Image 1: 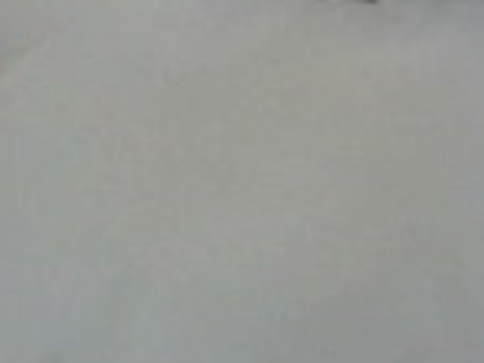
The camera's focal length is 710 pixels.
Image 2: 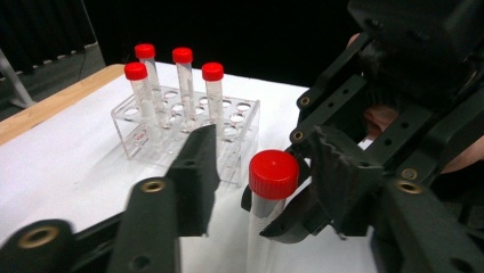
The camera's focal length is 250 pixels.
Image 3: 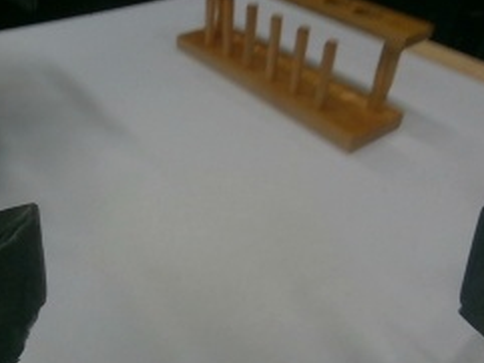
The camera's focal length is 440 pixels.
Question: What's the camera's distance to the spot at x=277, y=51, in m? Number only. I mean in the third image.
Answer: 0.381

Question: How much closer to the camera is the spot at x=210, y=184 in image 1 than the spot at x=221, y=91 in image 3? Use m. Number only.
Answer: 0.152

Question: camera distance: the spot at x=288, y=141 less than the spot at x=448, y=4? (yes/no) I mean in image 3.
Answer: yes

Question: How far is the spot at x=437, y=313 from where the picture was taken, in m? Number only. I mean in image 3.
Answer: 0.240

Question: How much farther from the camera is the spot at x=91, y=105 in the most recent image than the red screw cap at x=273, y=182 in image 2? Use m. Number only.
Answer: 0.285

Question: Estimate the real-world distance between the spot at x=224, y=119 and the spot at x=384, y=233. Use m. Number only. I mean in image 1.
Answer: 0.087

